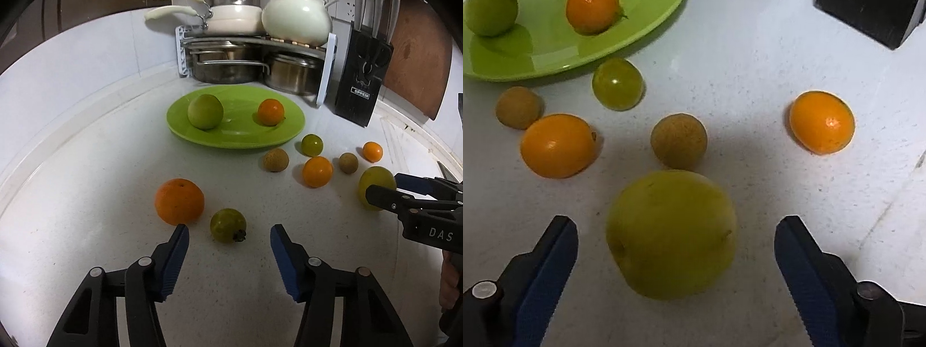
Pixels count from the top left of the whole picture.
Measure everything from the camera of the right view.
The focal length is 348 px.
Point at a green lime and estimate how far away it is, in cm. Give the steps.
Pixel: (618, 83)
Edges: (598, 66), (637, 104)
Size in the image = sqrt((637 - 598)**2 + (104 - 66)**2) = 54 px
Actual size ~ 3.1 cm
Depth = focal length * actual size / size in the image = 348 * 3.1 / 54 = 20.0 cm
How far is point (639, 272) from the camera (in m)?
0.111
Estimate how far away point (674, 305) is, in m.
0.133
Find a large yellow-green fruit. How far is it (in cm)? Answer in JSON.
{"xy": [671, 233], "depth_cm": 11.2}
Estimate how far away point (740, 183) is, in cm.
17.0
